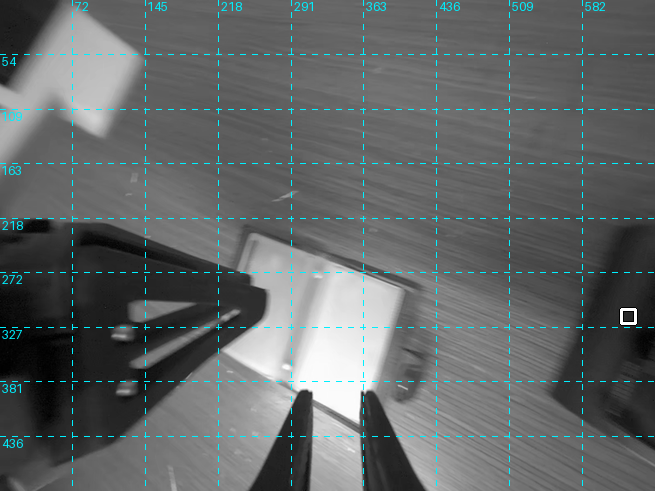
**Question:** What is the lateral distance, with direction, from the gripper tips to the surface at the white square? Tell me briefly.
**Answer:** Best guess: 15.5 centimeters to the right.

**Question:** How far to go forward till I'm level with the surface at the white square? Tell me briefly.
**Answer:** 5.8 centimeters ahead.

